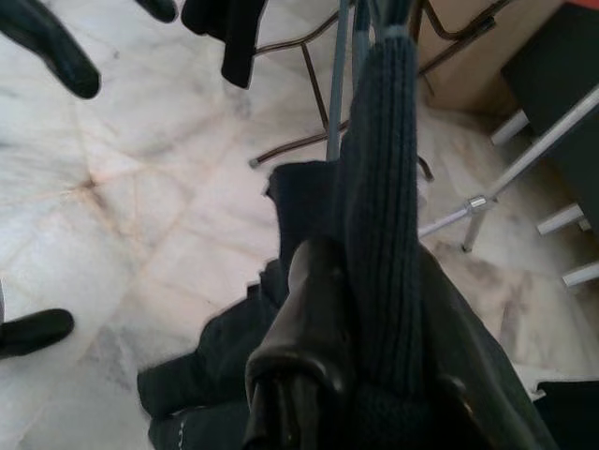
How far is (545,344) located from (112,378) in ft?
3.775

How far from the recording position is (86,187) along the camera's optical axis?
93.0 centimetres

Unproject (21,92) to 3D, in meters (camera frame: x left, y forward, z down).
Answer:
(0.746, 1.007, -0.347)

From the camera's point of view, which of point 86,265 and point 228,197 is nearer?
point 86,265

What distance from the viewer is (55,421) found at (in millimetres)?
699

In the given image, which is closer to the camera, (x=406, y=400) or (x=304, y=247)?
(x=406, y=400)

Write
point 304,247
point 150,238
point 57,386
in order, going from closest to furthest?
point 304,247 → point 57,386 → point 150,238

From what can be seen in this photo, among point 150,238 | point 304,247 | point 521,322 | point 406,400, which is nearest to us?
point 406,400

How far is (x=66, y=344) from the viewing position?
76.4cm

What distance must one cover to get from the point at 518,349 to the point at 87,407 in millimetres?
1078

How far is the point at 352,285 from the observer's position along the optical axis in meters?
0.065

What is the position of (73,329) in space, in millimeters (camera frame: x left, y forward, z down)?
(469, 778, 222)

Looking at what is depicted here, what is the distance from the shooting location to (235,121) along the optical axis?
117.5 cm

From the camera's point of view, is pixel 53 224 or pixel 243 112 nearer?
pixel 53 224

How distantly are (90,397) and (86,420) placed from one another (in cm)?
4.0

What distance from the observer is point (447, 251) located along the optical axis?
1.168m

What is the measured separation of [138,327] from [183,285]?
13.2cm

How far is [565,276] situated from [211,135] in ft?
4.127

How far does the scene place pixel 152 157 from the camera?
102.6cm

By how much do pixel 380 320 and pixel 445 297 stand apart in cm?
1.4

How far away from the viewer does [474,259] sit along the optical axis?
1187 millimetres

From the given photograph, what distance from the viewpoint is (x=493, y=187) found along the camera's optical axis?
0.815 meters

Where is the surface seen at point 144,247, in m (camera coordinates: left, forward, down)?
(0.375, 0.910, 0.063)
